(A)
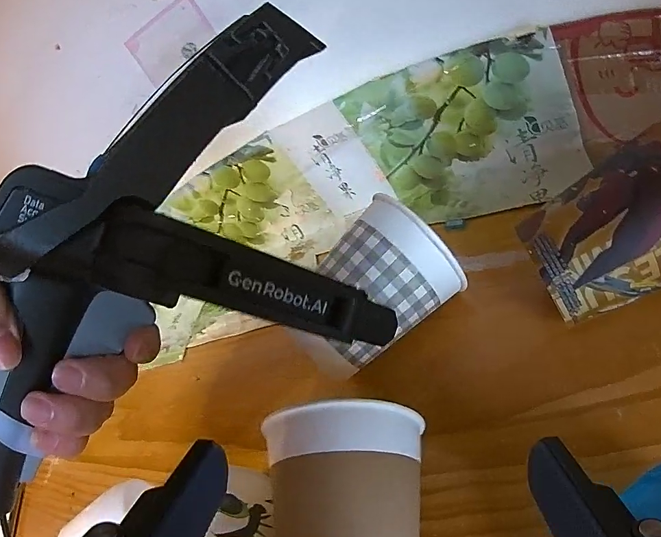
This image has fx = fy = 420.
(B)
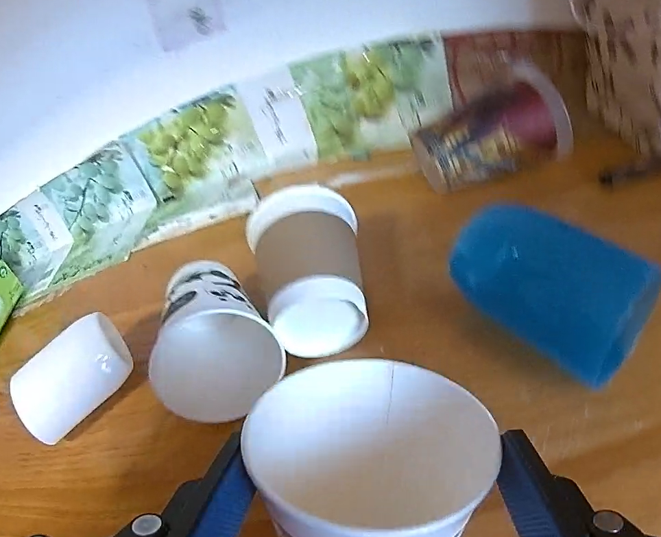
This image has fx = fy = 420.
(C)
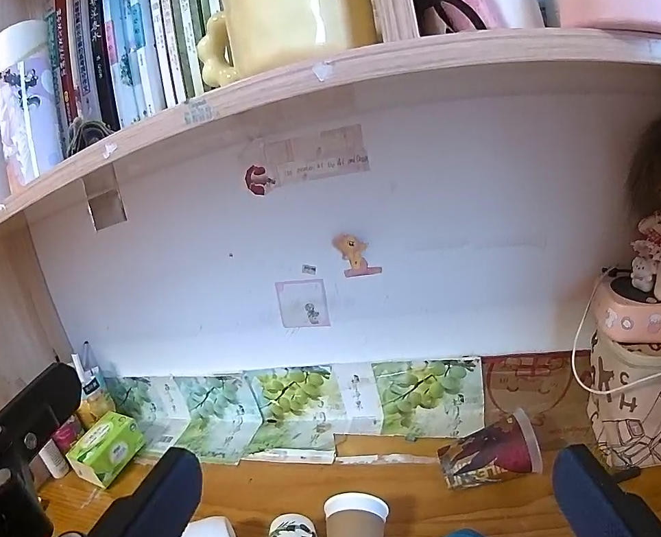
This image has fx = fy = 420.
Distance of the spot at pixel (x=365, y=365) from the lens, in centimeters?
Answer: 59.8 cm.
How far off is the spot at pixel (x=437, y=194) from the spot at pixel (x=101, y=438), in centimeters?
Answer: 65.5 cm.
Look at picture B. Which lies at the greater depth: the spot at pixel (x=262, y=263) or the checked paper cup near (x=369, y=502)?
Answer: The spot at pixel (x=262, y=263).
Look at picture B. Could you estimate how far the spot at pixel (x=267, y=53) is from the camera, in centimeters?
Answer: 39.6 cm.
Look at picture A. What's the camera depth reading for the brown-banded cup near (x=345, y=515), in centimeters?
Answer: 13.1 cm.
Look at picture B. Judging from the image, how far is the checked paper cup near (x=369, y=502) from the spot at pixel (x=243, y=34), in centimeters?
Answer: 43.0 cm.
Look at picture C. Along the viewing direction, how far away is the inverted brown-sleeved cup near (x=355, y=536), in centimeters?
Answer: 36.1 cm.
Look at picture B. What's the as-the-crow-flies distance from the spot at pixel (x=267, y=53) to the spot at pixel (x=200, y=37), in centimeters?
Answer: 7.4 cm.
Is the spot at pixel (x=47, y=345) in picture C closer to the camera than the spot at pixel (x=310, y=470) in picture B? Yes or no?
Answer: No.
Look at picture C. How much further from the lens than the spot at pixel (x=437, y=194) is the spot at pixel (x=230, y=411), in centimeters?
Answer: 20.5 cm.
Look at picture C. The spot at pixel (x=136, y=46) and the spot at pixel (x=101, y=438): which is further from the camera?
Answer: The spot at pixel (x=101, y=438).
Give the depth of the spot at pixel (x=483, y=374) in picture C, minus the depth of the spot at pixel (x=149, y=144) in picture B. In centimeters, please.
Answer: 9.7 cm.
